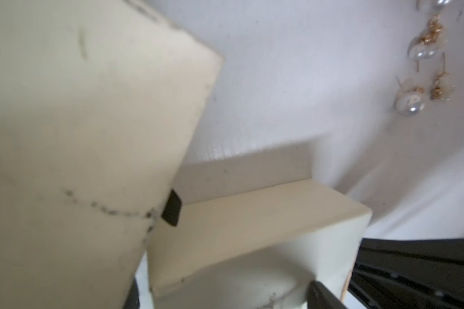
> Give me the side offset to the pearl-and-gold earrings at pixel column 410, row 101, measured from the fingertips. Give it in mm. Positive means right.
+102
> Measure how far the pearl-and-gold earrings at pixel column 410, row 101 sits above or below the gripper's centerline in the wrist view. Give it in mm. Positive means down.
-69
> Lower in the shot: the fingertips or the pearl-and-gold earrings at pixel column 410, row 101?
the fingertips
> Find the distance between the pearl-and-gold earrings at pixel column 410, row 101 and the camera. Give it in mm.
113
